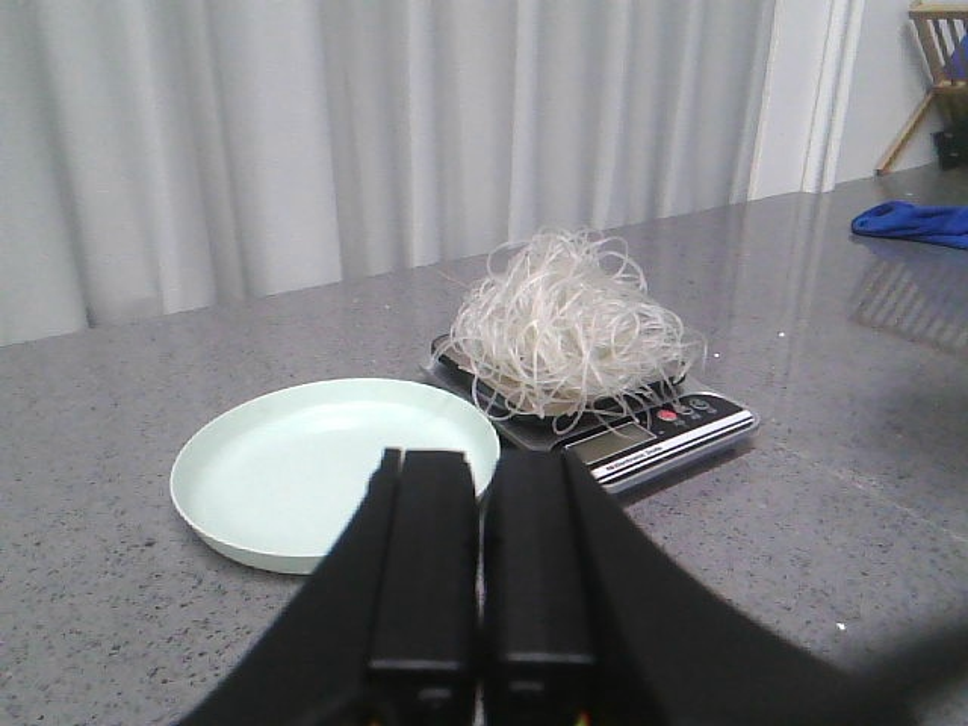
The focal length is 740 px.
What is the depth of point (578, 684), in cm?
7.6
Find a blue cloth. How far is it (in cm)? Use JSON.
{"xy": [915, 223], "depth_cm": 93.8}
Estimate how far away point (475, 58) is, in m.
0.827
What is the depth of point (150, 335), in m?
0.660
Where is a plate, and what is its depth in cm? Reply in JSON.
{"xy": [289, 462], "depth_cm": 45.6}
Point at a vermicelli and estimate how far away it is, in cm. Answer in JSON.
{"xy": [567, 335], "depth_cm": 43.5}
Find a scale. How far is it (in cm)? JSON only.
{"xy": [673, 431], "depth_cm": 44.7}
